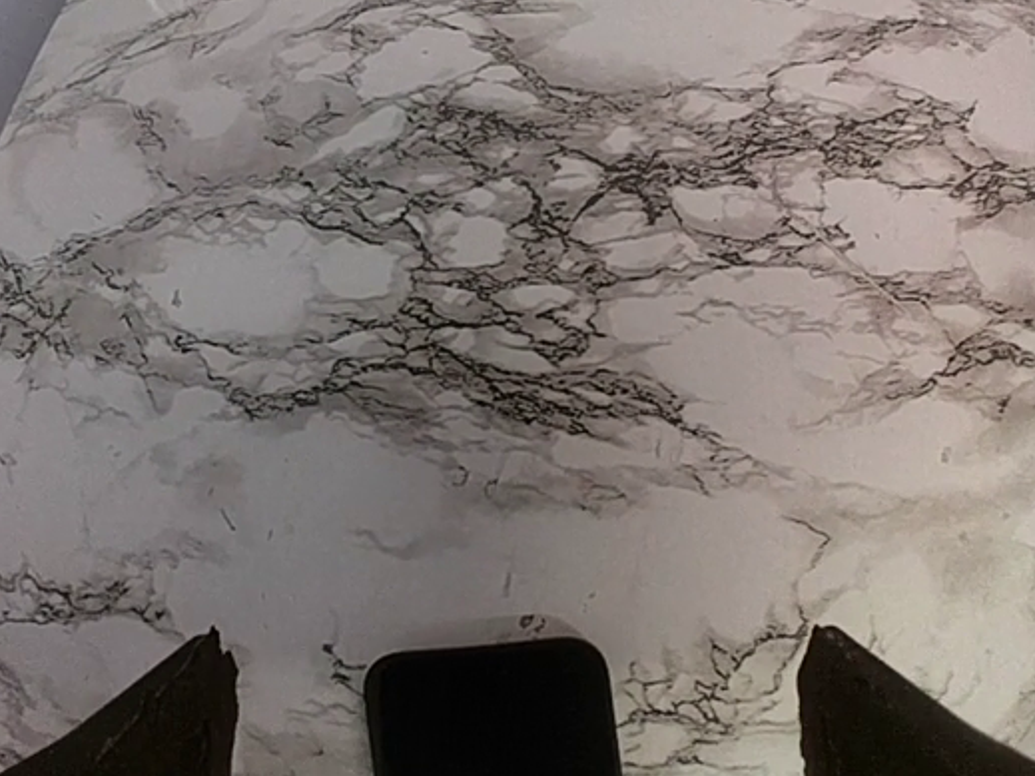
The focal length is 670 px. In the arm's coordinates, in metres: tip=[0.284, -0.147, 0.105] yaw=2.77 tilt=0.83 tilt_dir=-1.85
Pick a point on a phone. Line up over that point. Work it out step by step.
Phone: pixel (477, 721)
Going straight down, the gripper lands at: (549, 641)
Gap right in the image ~ -0.021 m
Gap up in the image ~ -0.023 m
Image right, in the arm's axes = (cos(yaw), sin(yaw)) = (cos(2.77), sin(2.77)) = (-0.932, 0.363)
Image up, in the arm's axes = (-sin(yaw), cos(yaw)) = (-0.363, -0.932)
Move = gap right * image right + gap up * image up = -0.021 * (-0.932, 0.363) + (-0.023) * (-0.363, -0.932) = (0.028, 0.014) m
Target = tip + move = (0.284, -0.147) + (0.028, 0.014) = (0.312, -0.133) m
Distance to move = sqrt(0.028**2 + 0.014**2) = 0.031 m
Lined up before moving (within 0.02 m)? 0.031 >= 0.02, so no
